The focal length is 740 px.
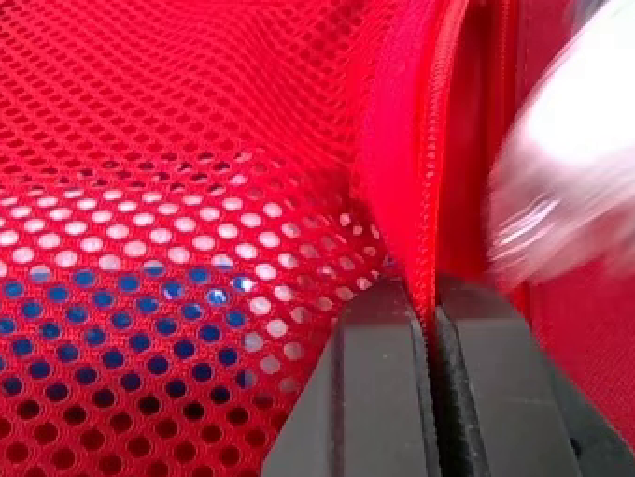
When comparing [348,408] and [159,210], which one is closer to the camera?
[348,408]

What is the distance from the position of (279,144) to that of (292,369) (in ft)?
0.145

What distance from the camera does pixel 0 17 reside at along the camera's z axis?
15.9cm

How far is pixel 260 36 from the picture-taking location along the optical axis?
0.149 meters

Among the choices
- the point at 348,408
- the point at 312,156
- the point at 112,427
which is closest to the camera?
the point at 348,408

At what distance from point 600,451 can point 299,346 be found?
4.5cm

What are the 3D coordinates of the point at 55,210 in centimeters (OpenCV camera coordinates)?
(-4.0, -0.4, 11.4)

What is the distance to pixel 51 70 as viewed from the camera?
0.479 feet

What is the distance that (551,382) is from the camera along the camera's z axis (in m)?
0.065

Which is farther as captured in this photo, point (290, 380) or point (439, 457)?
point (290, 380)

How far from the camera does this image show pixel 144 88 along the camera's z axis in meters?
0.138

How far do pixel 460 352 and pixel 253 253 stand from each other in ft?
0.143

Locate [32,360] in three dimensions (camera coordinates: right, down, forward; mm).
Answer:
(-37, 16, 97)

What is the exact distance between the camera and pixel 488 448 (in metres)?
0.060

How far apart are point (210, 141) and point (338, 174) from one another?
0.077 feet

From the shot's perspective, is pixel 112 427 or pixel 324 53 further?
pixel 324 53

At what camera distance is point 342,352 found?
7.2 centimetres

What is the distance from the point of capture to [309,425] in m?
0.065

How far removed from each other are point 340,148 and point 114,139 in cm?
4.0

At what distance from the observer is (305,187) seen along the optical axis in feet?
0.381

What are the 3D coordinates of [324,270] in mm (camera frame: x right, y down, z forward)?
(1, 5, 105)

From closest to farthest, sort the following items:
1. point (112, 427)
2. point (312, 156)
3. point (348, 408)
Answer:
point (348, 408), point (112, 427), point (312, 156)

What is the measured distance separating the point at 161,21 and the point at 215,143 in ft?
0.155
